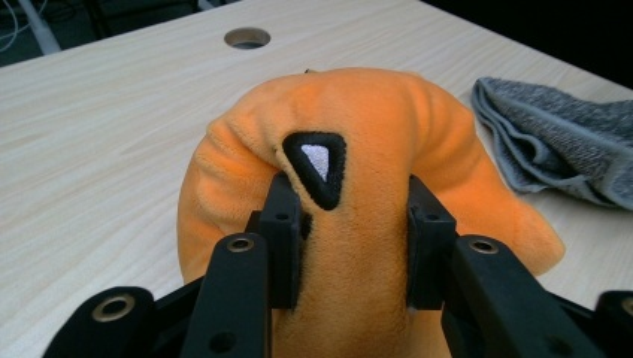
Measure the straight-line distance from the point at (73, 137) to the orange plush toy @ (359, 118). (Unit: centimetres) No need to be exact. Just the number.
24
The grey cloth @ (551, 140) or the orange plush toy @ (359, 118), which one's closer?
orange plush toy
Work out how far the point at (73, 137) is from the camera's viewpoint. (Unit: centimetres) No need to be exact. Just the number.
24
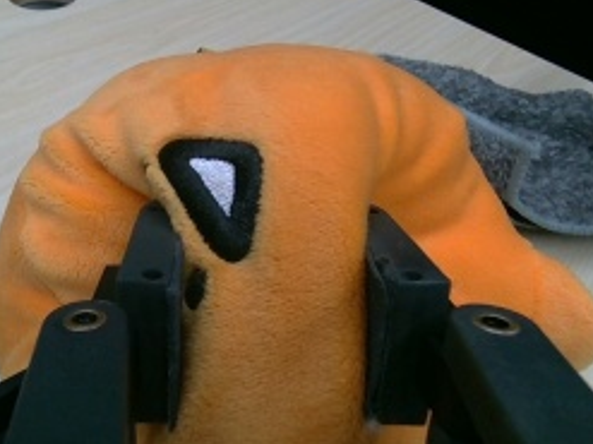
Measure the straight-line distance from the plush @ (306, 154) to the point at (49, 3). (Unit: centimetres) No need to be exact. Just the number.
35
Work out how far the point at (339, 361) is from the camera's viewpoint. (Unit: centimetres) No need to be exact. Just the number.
9
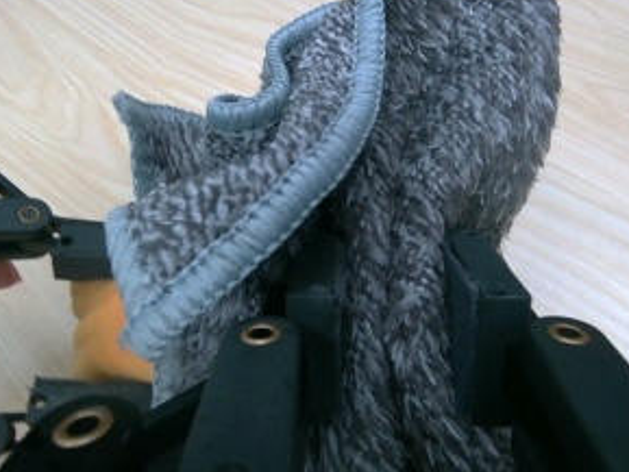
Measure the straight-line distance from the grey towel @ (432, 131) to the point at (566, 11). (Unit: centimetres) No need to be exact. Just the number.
24
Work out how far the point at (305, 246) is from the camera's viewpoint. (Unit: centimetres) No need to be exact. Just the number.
9
